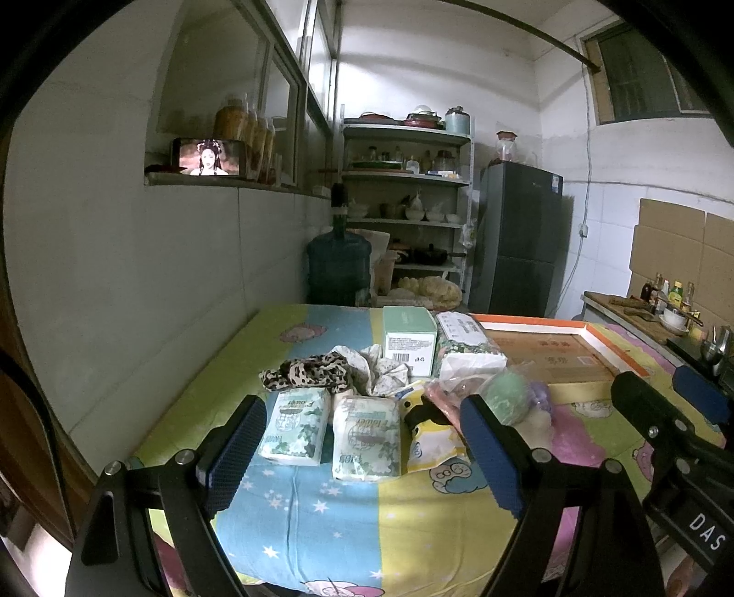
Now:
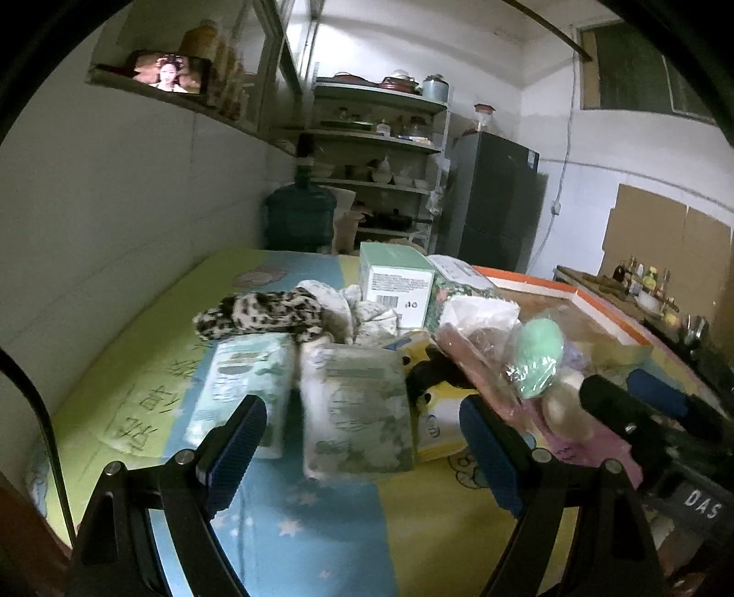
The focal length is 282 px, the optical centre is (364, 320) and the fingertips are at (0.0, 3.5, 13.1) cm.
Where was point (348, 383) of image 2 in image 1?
[361, 421]
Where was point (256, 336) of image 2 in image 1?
[304, 390]
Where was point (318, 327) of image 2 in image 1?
[344, 384]
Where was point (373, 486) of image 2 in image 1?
[375, 484]
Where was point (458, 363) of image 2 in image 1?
[439, 407]
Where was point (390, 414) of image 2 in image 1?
[387, 441]
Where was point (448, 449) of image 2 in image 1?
[427, 465]
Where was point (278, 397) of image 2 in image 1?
[318, 428]
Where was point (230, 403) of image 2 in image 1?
[288, 432]
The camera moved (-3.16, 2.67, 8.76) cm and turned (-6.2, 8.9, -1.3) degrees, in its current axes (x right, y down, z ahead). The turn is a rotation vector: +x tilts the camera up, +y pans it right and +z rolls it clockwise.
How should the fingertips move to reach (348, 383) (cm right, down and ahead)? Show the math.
Match in image 1: (361, 421)
Lens distortion: small
Without the rotation = (361, 421) rotated by (6.2, -8.9, 1.3) degrees = (316, 388)
Parallax in x = 316 - 348 = -32 px
Pixels from centre = 316 - 364 = -48 px
Depth = (focal length * move right - pixels from centre * move ahead) / parallax = (282 * (-3.16) - (-48) * 8.76) / (-32) = (-891.12 - (-420.48)) / (-32) = -470.64 / (-32) = 14.7 cm
Right of the camera = (x - centre x) * depth / focal length = (348 - 364) * 14.7 / 282 = -0.8 cm
Down from the camera = (y - centre y) * depth / focal length = (383 - 320) * 14.7 / 282 = 3.3 cm
Offset = (right, down, depth) - fingertips = (-0.8, 3.3, 14.7) - (0.0, 3.5, 13.1) = (-0.8, -0.2, 1.6) cm
Is that point where the fingertips would close? no
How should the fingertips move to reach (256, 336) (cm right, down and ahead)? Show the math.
Match in image 1: (304, 390)
Lens distortion: too large to triangulate
Depth: about 16.4 cm
Right of the camera: about -6.6 cm
Down from the camera: about 1.0 cm
Offset = (right, down, depth) - fingertips = (-6.6, 1.0, 16.4) - (0.0, 3.5, 13.1) = (-6.6, -2.5, 3.3) cm
Is that point where the fingertips would close? no
